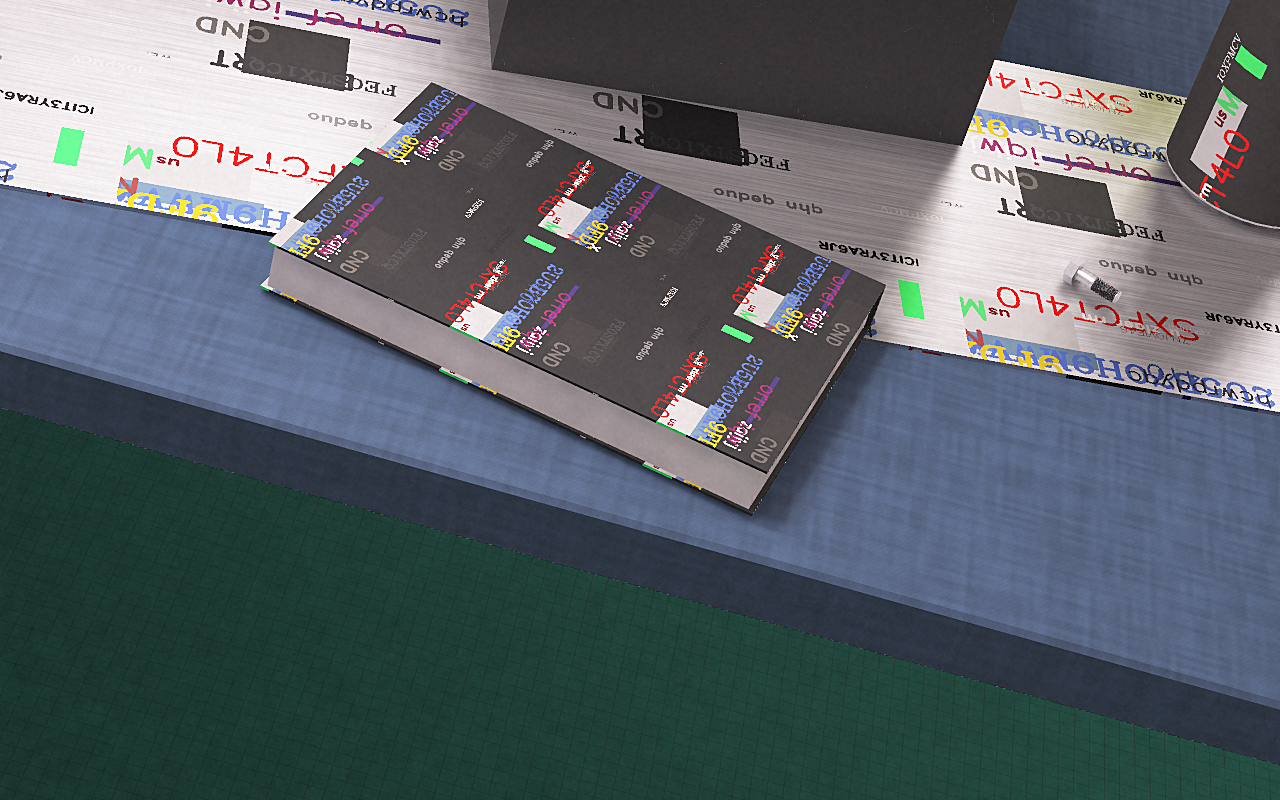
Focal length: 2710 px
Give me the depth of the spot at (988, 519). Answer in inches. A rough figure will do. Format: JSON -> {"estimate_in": 37}
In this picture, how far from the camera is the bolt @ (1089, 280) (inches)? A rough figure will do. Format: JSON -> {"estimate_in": 42}
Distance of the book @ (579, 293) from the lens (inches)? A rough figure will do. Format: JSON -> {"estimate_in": 38}
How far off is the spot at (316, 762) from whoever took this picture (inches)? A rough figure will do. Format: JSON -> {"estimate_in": 72}
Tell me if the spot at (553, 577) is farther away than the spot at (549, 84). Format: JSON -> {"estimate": true}
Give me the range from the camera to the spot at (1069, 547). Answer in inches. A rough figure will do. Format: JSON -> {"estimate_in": 37}
